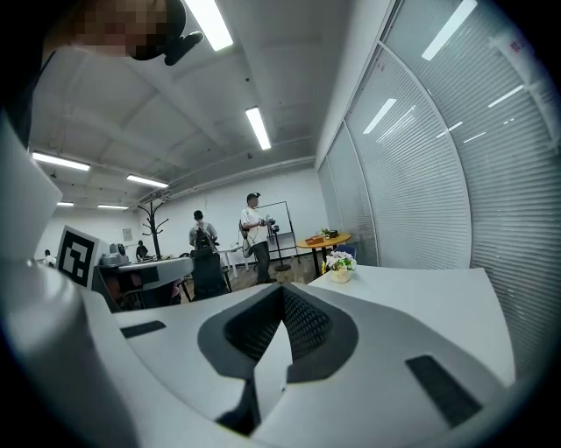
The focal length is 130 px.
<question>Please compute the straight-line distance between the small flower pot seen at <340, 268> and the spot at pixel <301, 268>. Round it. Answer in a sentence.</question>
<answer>distance from the small flower pot seen at <340, 268> to the spot at pixel <301, 268> is roughly 2.8 meters</answer>
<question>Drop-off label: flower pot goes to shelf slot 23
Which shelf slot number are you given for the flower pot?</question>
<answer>Slot 23</answer>
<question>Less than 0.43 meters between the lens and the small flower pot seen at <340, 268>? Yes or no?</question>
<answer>No</answer>
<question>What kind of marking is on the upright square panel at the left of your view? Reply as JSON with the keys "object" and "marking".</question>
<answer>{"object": "square panel", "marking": "black and white blocky fiducial-style pattern"}</answer>
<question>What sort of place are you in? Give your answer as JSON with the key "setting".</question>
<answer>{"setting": "indoor office-like room"}</answer>
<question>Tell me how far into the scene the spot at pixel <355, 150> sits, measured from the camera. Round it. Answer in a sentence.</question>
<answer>The range from the camera to the spot at pixel <355, 150> is 1.5 meters.</answer>
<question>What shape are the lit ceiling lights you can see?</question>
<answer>The ceiling lights are long, narrow rectangles.</answer>
